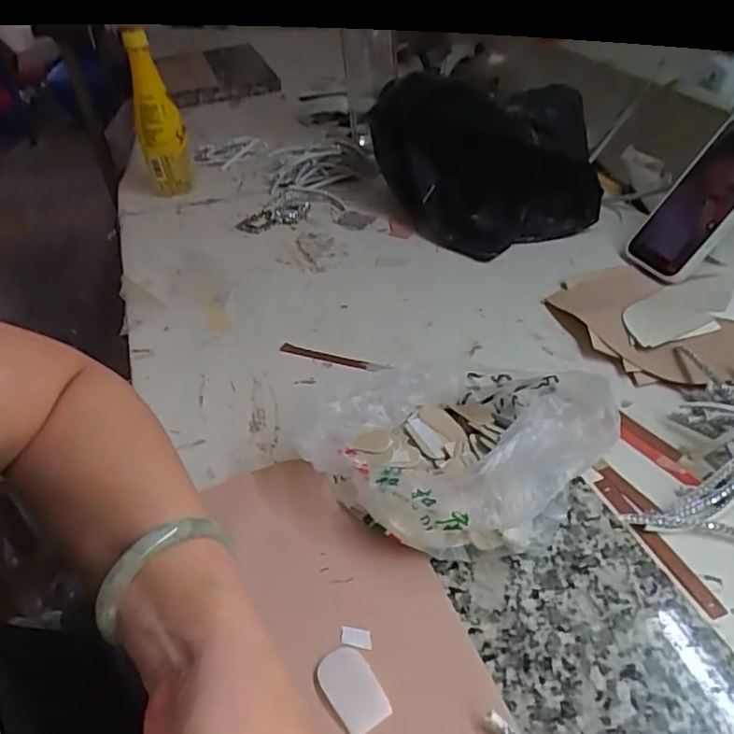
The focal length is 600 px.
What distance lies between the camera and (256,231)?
29.69 inches

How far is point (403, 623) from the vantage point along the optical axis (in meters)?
0.332

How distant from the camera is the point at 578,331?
1.831 ft

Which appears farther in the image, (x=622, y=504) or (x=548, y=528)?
(x=622, y=504)

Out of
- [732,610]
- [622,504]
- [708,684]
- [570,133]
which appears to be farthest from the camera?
[570,133]

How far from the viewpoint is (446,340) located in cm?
60.3

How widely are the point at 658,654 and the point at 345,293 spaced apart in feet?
1.448

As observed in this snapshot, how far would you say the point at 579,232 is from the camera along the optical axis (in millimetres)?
709

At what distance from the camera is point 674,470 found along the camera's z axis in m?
0.434

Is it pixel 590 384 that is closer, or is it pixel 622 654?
pixel 622 654

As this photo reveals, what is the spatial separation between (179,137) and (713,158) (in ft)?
2.121

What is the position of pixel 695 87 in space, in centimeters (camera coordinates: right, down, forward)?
(47.3, -40.3, 86.3)

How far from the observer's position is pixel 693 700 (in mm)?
294

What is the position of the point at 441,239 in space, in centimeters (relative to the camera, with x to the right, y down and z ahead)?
(8.6, -14.8, 69.6)

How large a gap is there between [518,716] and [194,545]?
179 mm

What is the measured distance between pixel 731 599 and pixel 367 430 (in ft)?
0.787

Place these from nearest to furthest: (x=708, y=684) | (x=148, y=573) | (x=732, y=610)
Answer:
(x=148, y=573) → (x=708, y=684) → (x=732, y=610)

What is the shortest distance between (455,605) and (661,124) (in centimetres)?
77.9

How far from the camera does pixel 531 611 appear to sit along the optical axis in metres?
0.334

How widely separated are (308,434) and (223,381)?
0.172 metres

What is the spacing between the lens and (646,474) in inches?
16.93

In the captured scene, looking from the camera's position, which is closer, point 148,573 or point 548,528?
point 148,573

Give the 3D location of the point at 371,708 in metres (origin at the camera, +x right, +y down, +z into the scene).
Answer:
(0.002, 0.169, 0.296)
